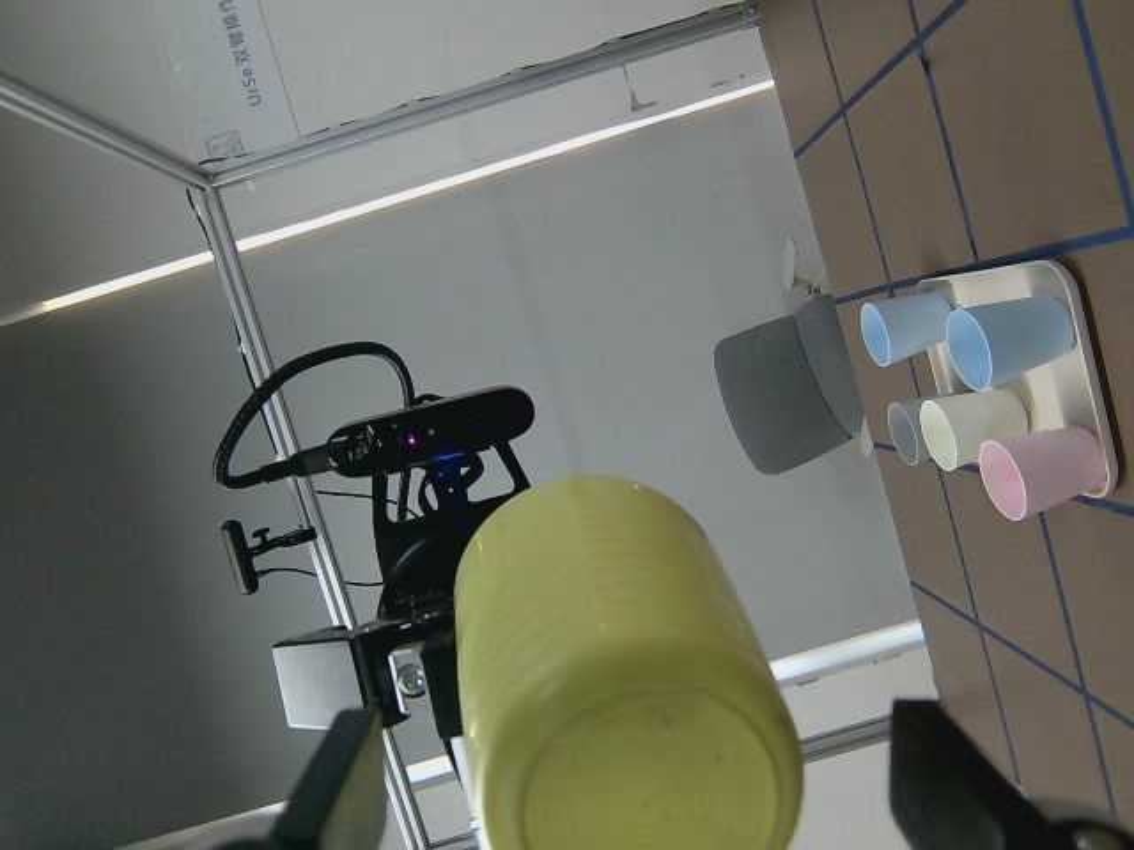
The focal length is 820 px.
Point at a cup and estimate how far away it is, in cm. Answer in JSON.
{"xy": [1033, 470], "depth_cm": 71.9}
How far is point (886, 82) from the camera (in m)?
0.929
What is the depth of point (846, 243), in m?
1.199
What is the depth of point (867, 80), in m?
0.976
